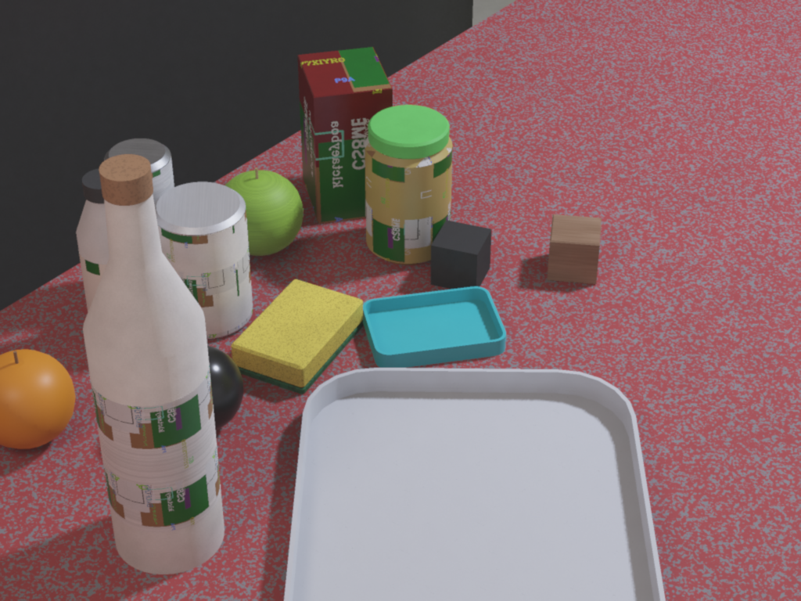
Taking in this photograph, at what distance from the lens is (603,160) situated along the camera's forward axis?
149.4 cm

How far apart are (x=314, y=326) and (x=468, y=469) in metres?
0.185

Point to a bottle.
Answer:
(152,388)

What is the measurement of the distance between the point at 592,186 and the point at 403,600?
1.793 ft

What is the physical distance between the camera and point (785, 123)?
1.551m

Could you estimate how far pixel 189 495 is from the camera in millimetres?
1029

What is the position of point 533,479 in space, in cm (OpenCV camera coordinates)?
(9.7, 13.0, 113.4)

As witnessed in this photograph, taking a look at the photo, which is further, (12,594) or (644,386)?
(644,386)

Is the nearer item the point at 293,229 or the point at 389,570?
the point at 389,570

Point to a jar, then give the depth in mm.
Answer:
(407, 182), 1297 mm

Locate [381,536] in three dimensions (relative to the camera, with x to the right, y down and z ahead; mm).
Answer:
(-13, 164, 1088)

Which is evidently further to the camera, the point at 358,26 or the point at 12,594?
the point at 358,26

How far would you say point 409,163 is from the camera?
4.230ft

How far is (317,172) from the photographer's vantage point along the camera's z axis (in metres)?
1.373

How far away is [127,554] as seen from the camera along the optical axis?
3.490ft

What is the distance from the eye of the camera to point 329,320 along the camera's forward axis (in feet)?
4.088

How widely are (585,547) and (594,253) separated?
31.6cm

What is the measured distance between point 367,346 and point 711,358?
27.7 cm

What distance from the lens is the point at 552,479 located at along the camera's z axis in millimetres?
1134
